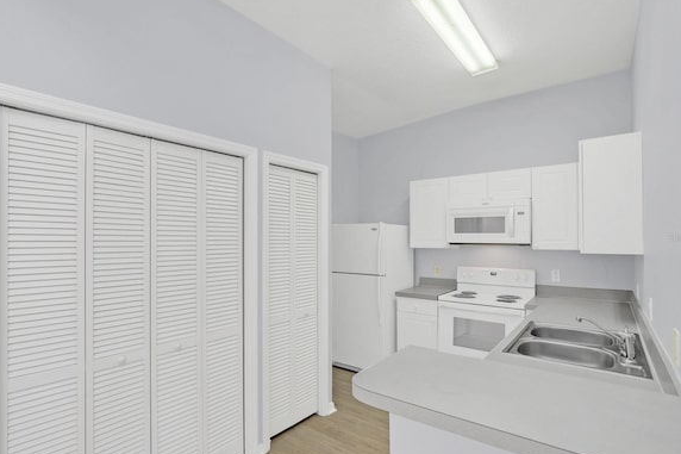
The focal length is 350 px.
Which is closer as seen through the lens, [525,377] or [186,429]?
[525,377]

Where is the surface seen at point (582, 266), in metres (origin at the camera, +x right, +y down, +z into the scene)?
(2.24, 0.37, 3.30)

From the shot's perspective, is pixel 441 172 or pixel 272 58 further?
pixel 441 172

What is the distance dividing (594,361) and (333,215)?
3169mm

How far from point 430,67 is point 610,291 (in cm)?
253

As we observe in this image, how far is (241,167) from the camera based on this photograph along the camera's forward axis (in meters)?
2.33

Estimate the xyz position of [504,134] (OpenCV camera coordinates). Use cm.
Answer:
(171, -97, 377)

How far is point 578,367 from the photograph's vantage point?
57.9 inches

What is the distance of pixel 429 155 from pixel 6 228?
154 inches

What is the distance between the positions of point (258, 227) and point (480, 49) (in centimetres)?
212

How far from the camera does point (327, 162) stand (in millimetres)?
3010

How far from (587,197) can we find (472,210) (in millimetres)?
1005

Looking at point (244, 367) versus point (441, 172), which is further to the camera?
point (441, 172)

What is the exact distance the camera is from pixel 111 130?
171 cm

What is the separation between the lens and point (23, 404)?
4.53 feet

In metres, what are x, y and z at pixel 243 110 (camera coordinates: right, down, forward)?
(-0.64, -0.76, 2.30)

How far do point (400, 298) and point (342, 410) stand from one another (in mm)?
1296

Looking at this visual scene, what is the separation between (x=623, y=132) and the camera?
3192 mm

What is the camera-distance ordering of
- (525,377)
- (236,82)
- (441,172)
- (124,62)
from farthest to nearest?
1. (441,172)
2. (236,82)
3. (124,62)
4. (525,377)

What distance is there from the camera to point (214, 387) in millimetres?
2125

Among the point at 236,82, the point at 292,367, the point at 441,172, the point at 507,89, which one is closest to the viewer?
the point at 236,82

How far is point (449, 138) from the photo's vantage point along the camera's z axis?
415 cm

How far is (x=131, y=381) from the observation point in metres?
1.74
